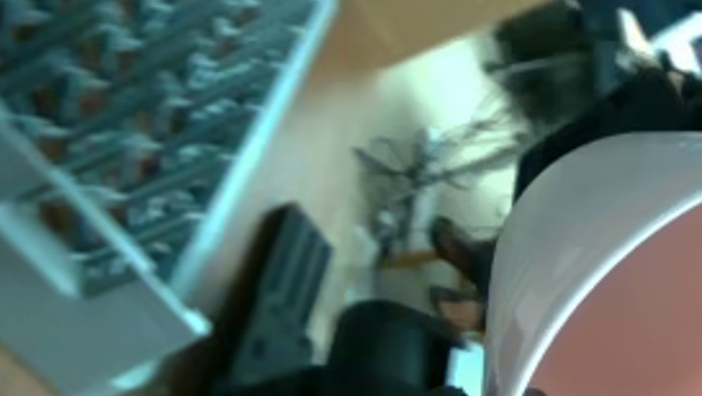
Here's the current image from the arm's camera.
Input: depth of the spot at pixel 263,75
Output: Its depth is about 66.5 cm.
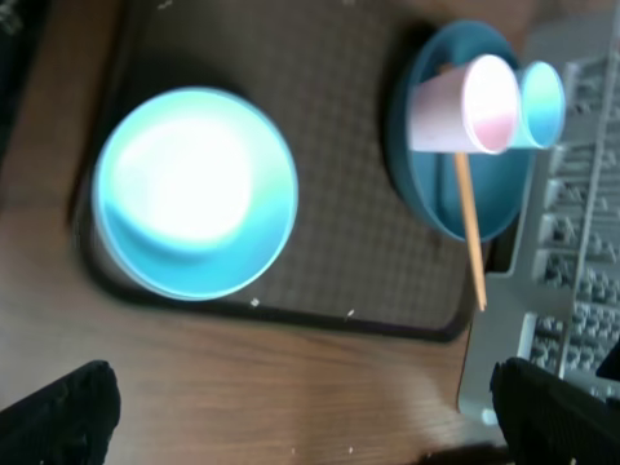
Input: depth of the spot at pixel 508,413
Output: Its depth is about 8.7 cm.
